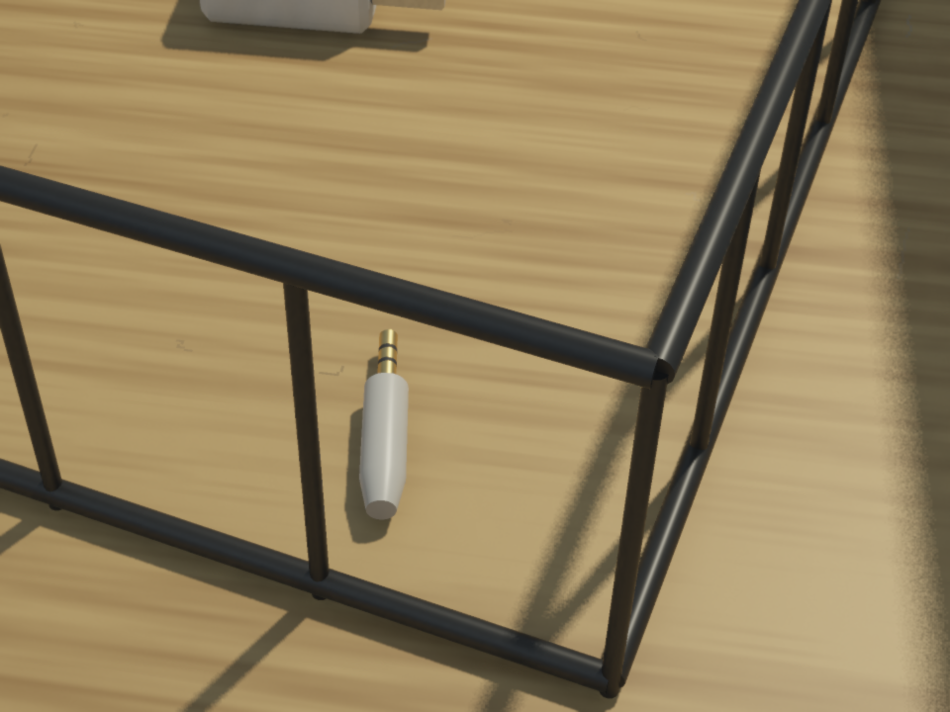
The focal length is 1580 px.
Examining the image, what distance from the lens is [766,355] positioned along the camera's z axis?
0.30 meters

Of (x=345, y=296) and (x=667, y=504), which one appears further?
(x=667, y=504)

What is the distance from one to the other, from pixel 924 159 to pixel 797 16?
0.355ft

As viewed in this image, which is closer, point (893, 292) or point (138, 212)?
point (138, 212)

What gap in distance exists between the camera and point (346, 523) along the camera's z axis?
27.4 cm

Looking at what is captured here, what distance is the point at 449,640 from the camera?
255 mm

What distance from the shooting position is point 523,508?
277 mm

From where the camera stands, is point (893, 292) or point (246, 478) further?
point (893, 292)

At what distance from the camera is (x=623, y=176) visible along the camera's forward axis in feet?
1.12

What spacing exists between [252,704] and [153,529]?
0.120ft

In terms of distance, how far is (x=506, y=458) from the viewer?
0.28 meters

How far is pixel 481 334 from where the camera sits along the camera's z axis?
0.665 feet

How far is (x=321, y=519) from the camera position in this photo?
24.8 cm

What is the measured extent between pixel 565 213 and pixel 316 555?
0.360 ft

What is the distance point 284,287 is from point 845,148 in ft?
0.58

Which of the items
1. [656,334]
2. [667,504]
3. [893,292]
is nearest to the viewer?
[656,334]

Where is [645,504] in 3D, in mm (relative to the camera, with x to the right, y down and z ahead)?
(23, 20, 216)

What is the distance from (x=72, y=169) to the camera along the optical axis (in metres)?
0.34

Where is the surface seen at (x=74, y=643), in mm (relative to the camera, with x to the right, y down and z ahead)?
(-65, 46, 256)

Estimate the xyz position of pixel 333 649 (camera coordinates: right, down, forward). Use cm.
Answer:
(-2.3, 4.7, 25.6)

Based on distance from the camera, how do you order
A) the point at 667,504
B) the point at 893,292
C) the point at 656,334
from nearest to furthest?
the point at 656,334
the point at 667,504
the point at 893,292

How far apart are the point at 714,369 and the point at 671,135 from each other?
0.10 metres

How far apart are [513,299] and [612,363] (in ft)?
0.38
